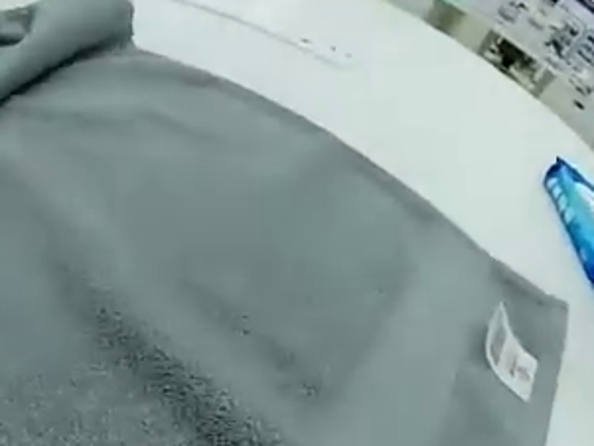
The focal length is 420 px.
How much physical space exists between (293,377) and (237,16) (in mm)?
393

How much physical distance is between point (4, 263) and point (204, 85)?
168mm

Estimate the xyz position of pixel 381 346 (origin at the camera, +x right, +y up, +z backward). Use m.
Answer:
(0.034, -0.047, -0.156)

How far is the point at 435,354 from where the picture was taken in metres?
0.163

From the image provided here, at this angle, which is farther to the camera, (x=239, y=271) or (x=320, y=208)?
(x=320, y=208)

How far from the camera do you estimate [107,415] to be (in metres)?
0.102

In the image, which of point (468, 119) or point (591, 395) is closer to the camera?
point (591, 395)

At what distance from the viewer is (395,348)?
15.7 centimetres

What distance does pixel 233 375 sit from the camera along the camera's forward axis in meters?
0.125

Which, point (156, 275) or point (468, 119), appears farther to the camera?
point (468, 119)

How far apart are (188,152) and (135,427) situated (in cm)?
13.2

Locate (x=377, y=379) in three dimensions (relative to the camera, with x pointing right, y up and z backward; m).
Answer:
(0.031, -0.057, -0.145)

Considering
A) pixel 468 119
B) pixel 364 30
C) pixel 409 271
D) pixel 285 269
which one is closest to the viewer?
pixel 285 269

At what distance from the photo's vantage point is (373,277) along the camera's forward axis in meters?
0.181

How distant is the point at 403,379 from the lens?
0.149 meters

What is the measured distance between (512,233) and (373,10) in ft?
1.831

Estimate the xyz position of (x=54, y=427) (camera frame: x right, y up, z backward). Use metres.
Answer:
(-0.069, -0.054, -0.093)

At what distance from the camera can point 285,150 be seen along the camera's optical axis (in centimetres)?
22.5

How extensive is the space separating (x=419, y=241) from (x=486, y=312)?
5.0 cm

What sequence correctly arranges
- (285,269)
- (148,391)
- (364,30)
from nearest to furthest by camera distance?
(148,391), (285,269), (364,30)

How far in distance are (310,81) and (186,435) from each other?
0.934 feet

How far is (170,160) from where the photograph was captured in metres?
0.189

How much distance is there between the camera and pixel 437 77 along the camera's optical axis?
48.2 cm
